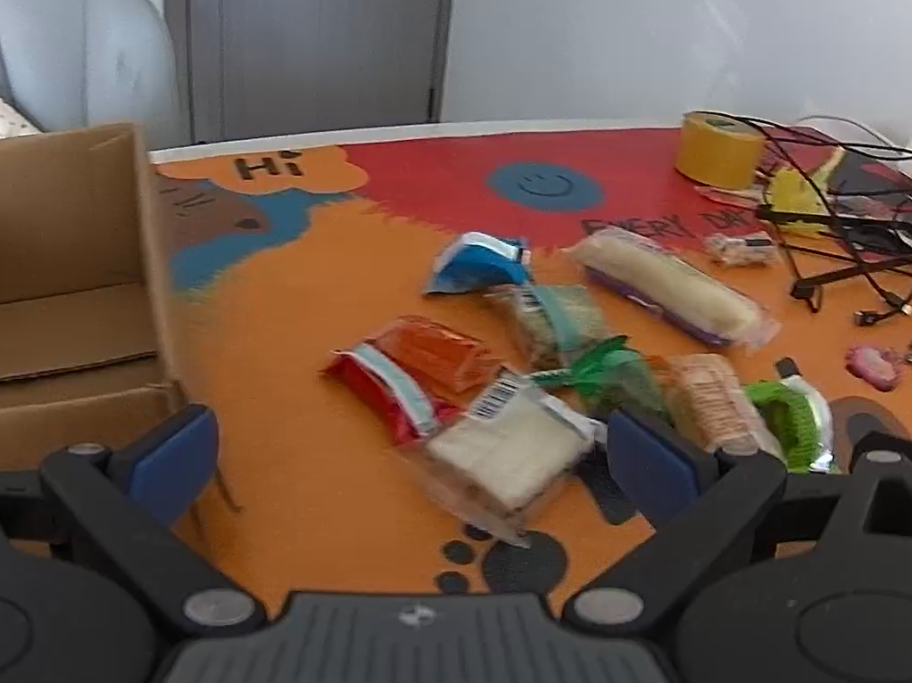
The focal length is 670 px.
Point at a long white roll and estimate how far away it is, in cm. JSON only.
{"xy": [665, 284], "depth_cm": 37.1}
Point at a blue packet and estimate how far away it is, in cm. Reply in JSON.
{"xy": [476, 261], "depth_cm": 37.4}
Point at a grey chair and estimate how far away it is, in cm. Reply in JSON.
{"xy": [12, 51], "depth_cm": 77.4}
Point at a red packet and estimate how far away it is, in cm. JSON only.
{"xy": [412, 363], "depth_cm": 30.9}
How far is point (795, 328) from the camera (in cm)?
38.1
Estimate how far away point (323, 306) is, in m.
0.37
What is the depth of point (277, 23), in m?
1.85
